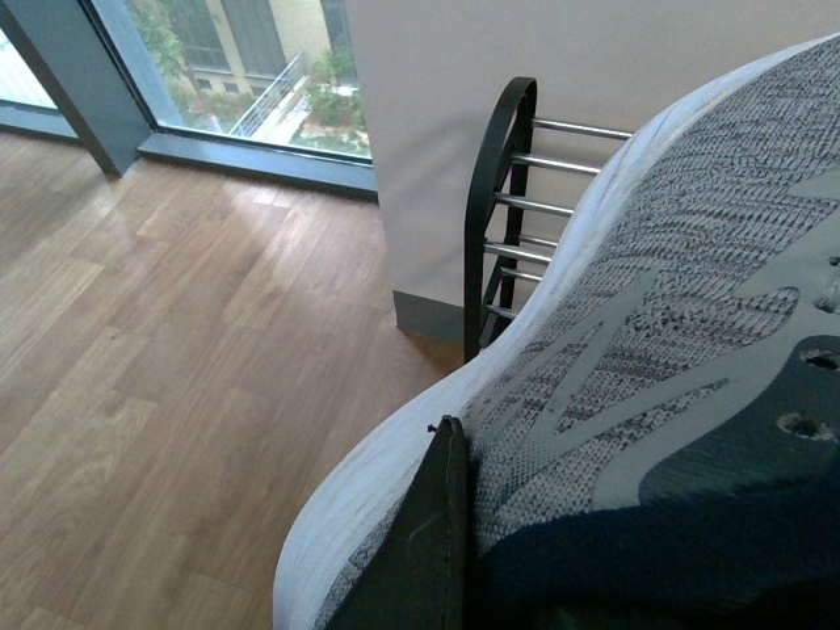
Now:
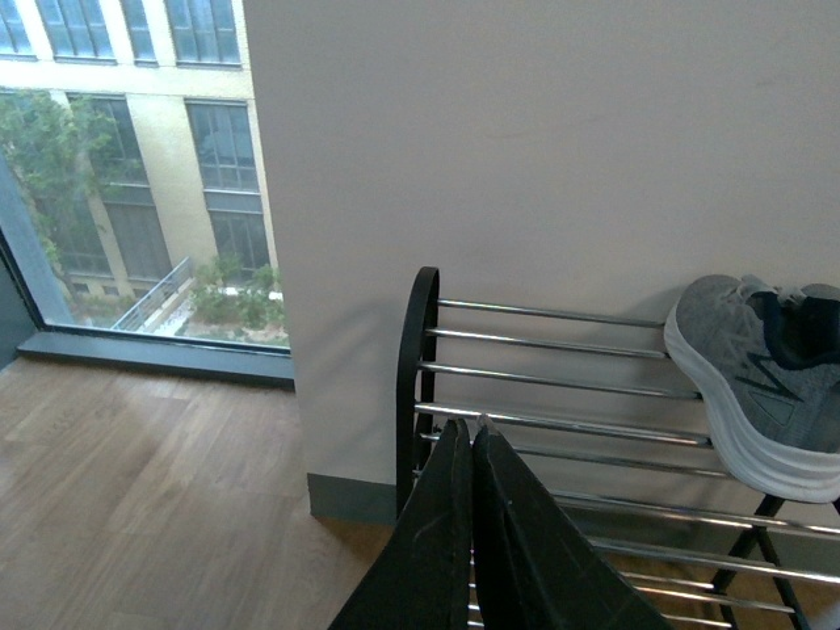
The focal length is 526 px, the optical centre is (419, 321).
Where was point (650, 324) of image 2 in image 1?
hidden
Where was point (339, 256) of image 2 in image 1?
[423, 62]
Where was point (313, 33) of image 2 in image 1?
out of view
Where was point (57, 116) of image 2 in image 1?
out of view
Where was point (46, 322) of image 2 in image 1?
[159, 123]
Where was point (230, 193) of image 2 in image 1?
out of view
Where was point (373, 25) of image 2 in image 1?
out of view
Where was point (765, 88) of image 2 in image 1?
out of view
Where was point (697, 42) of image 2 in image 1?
out of view
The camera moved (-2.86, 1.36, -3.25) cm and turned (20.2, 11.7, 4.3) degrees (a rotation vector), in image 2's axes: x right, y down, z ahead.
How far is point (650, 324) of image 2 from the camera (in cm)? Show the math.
Match in image 1: hidden, so can't triangulate
Depth by eye ≈ 54.2 cm
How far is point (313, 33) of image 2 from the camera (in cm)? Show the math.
Match in image 1: out of view, so can't triangulate
Depth by eye ≈ 47.0 cm
